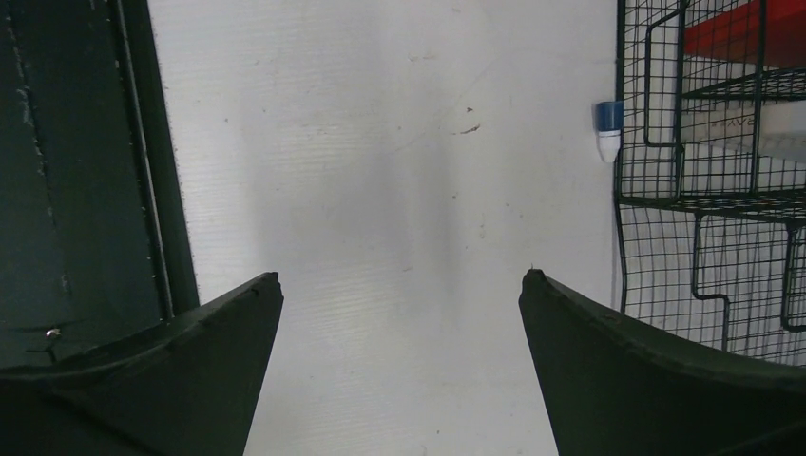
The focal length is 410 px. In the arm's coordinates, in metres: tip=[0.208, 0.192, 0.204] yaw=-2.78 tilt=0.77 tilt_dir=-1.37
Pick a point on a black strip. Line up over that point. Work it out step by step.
Black strip: pixel (76, 171)
Spot straight below the gripper: (366, 224)
Error right in the picture ~ -0.213 m
Error up in the picture ~ 0.043 m
Picture right, in the arm's axes = (cos(yaw), sin(yaw)) = (cos(-2.78), sin(-2.78)) = (-0.935, -0.354)
Picture up, in the arm's axes = (-sin(yaw), cos(yaw)) = (0.354, -0.935)
Move = error right * picture right + error up * picture up = -0.213 * (-0.935, -0.354) + 0.043 * (0.354, -0.935) = (0.214, 0.035) m
Target = tip + move = (0.208, 0.192) + (0.214, 0.035) = (0.422, 0.227) m
Length of the move = sqrt(0.214**2 + 0.035**2) = 0.217 m
Lined up already (within 0.02 m)? 0.217 >= 0.02, so no
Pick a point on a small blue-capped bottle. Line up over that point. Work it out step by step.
Small blue-capped bottle: pixel (606, 128)
Spot straight below the gripper: (366, 224)
Error right in the picture ~ 0.203 m
Error up in the picture ~ 0.079 m
Picture right, in the arm's axes = (cos(yaw), sin(yaw)) = (cos(-2.78), sin(-2.78)) = (-0.935, -0.354)
Picture up, in the arm's axes = (-sin(yaw), cos(yaw)) = (0.354, -0.935)
Move = error right * picture right + error up * picture up = 0.203 * (-0.935, -0.354) + 0.079 * (0.354, -0.935) = (-0.162, -0.146) m
Target = tip + move = (0.208, 0.192) + (-0.162, -0.146) = (0.046, 0.046) m
Length of the move = sqrt((-0.162)**2 + (-0.146)**2) = 0.218 m
Lined up already (within 0.02 m)? 0.218 >= 0.02, so no
